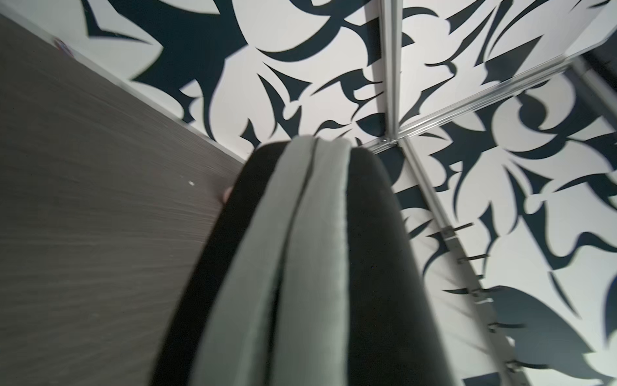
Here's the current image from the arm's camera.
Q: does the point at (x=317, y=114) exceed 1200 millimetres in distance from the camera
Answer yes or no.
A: no
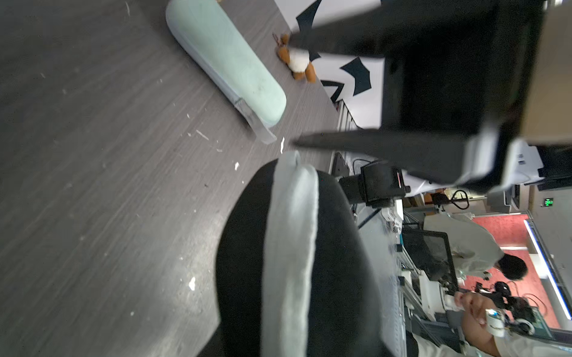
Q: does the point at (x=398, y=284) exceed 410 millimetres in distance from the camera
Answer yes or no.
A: yes
